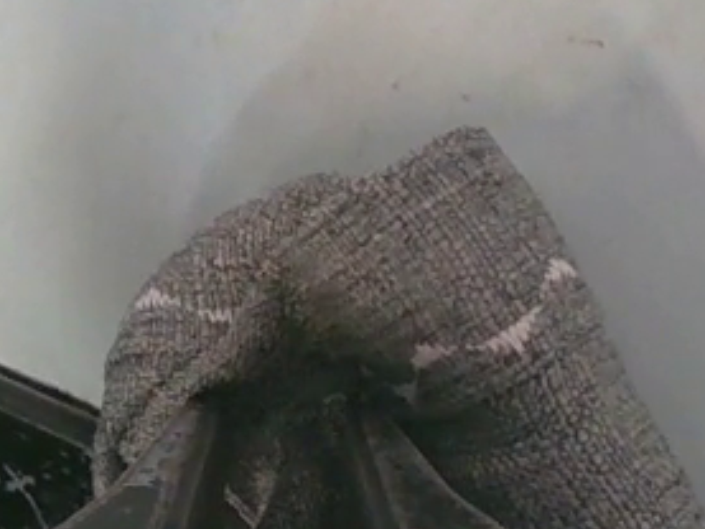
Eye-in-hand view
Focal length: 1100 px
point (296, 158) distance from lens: 17cm
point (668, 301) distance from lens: 14cm
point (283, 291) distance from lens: 13cm
